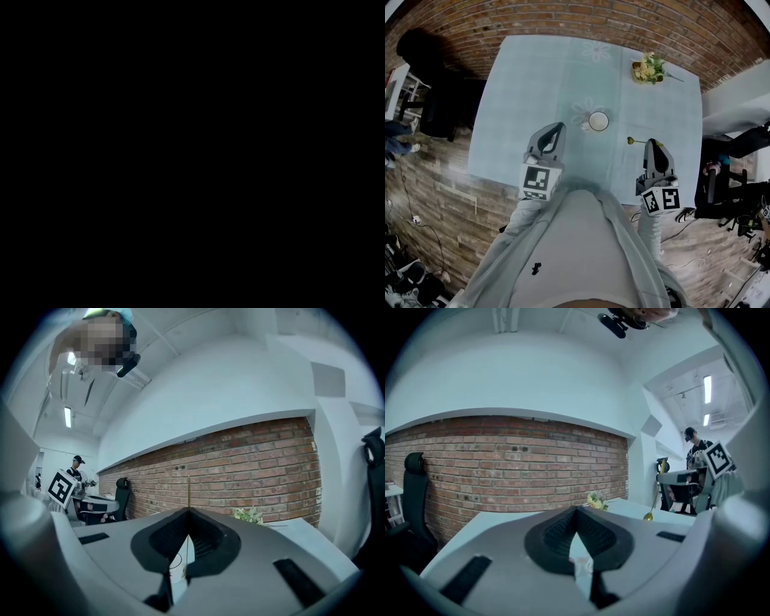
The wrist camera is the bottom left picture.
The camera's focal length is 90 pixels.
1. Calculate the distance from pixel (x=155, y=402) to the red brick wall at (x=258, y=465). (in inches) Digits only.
49
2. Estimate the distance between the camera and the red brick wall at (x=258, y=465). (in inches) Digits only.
20
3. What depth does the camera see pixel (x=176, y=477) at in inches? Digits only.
32
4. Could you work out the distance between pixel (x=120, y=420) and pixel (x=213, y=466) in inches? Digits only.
85
